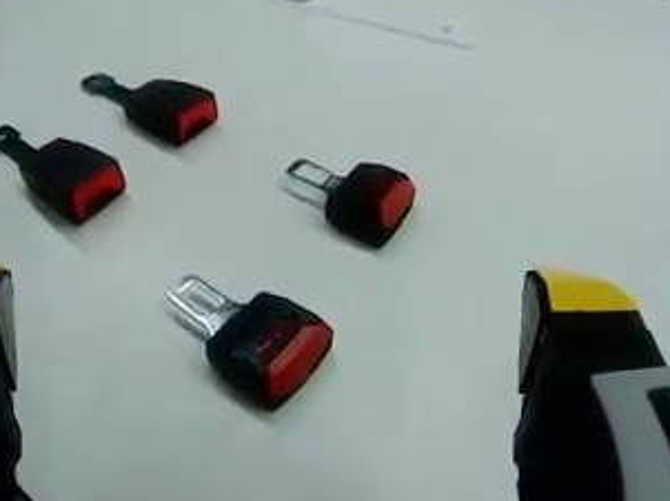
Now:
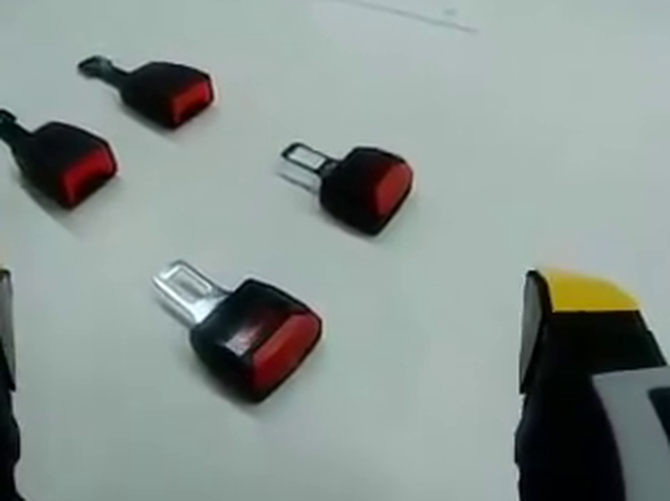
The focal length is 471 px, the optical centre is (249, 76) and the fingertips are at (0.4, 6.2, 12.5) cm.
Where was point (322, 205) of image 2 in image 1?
[328, 219]
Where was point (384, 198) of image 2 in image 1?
[388, 212]
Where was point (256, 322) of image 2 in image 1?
[270, 333]
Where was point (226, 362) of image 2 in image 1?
[241, 372]
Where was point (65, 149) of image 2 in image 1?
[74, 166]
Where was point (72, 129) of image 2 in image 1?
[79, 146]
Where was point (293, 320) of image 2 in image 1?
[306, 331]
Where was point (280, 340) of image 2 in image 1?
[294, 350]
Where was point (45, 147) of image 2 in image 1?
[53, 164]
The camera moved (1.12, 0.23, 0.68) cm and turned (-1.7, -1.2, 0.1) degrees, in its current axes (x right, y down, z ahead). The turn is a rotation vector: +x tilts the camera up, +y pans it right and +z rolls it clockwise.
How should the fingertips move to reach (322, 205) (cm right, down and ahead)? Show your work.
Same point in image 1: (328, 219)
Lens distortion: small
Without the rotation = (328, 219) rotated by (1.7, 1.2, -0.1) degrees = (338, 204)
Disparity in x = 338 - 322 = 16 px
Pixels from centre = 338 - 249 = 89 px
Depth = (focal length * move right - pixels from centre * move ahead) / disparity = (471 * 1.12 - 89 * 0.68) / 16 = (527.52 - 60.52) / 16 = 467 / 16 = 29.2 cm
Right of the camera ~ 4.7 cm
Down from the camera ~ 8.3 cm
Offset = (right, down, depth) - fingertips = (4.7, 8.3, 29.2) - (0.4, 6.2, 12.5) = (4.3, 2.1, 16.7) cm
Would closing now pinch that exact spot? no
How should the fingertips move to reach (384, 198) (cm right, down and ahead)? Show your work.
Same point in image 1: (388, 212)
Lens distortion: too large to triangulate
Depth by eye ~ 27.3 cm
Right of the camera ~ 8.3 cm
Down from the camera ~ 7.5 cm
Offset = (right, down, depth) - fingertips = (8.3, 7.5, 27.3) - (0.4, 6.2, 12.5) = (7.9, 1.3, 14.8) cm
Would closing now pinch that exact spot? no
